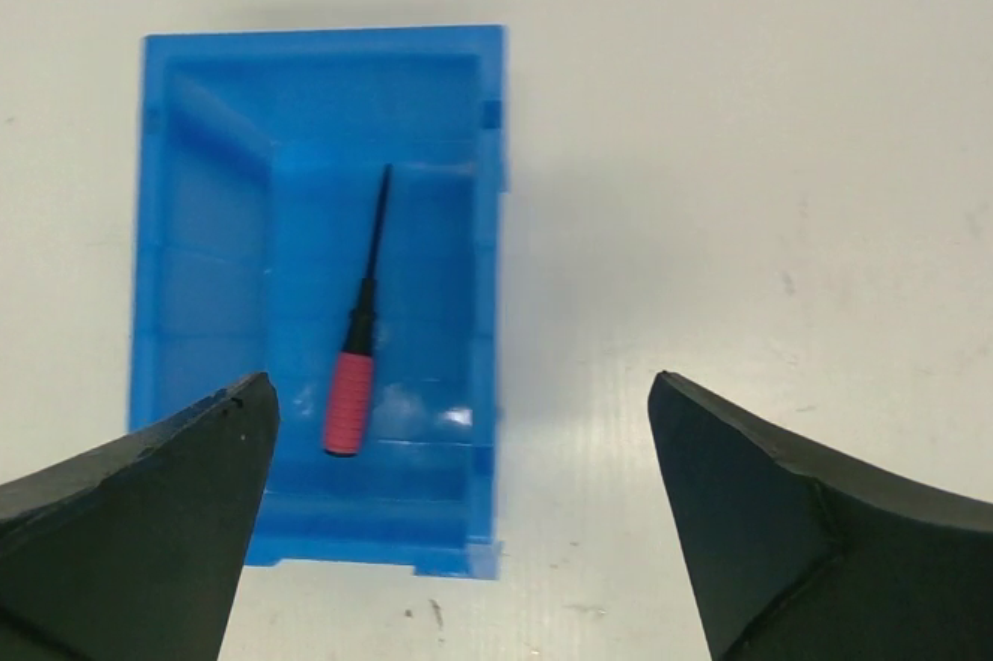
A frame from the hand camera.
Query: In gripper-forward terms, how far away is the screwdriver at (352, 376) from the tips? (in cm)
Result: 11.4
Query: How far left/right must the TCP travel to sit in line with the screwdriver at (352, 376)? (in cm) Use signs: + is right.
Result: -6.3
